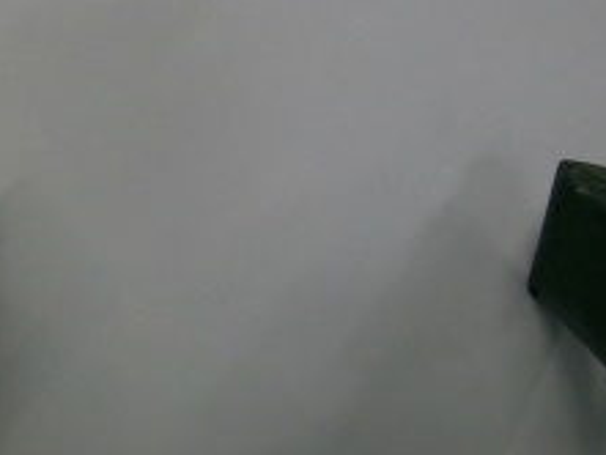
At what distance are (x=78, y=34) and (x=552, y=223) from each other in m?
0.093

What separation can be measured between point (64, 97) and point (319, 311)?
0.063m

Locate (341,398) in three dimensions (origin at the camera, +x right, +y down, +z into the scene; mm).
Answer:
(6, 27, 98)

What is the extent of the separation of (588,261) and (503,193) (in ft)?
0.110

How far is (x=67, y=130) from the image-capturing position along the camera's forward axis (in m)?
0.107

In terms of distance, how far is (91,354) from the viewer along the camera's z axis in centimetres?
9.3

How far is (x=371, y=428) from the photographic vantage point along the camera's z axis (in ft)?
0.320

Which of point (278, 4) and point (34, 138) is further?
point (278, 4)

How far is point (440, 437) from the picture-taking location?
0.099 metres

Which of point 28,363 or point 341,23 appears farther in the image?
point 341,23

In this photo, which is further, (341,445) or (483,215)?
(483,215)

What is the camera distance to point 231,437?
9.1 centimetres

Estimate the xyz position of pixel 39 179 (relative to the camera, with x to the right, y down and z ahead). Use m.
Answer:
(-0.048, -0.009, 0.102)

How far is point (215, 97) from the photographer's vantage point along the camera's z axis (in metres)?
0.115

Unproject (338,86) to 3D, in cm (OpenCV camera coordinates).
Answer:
(0.7, -2.9, 12.1)

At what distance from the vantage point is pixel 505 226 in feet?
0.382

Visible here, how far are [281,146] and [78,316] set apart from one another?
0.159ft

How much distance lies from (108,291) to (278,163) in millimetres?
39

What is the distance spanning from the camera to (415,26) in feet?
0.426

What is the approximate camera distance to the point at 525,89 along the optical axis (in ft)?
0.423

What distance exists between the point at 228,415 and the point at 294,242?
0.032 m
